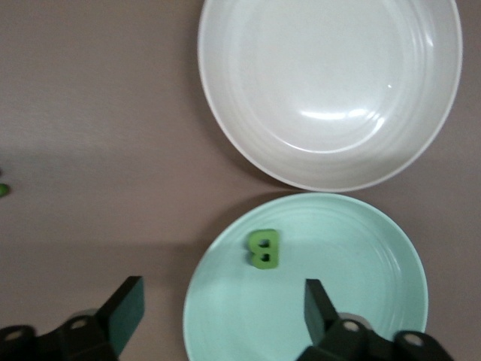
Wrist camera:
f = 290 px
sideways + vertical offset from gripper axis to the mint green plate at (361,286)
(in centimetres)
11.3 cm to the right / 3.4 cm down.
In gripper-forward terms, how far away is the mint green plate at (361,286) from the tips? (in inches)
3.3 in.
